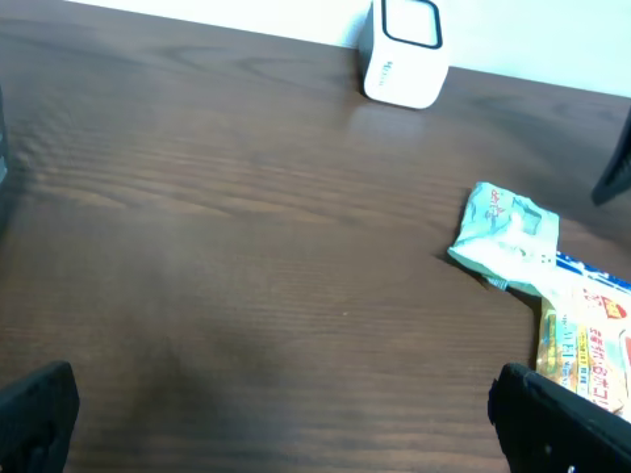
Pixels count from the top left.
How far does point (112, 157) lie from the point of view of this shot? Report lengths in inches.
12.7
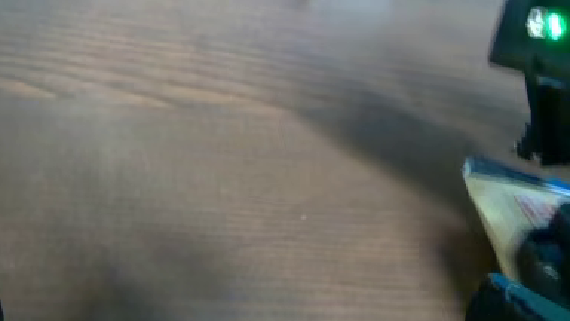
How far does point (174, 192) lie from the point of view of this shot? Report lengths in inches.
10.6
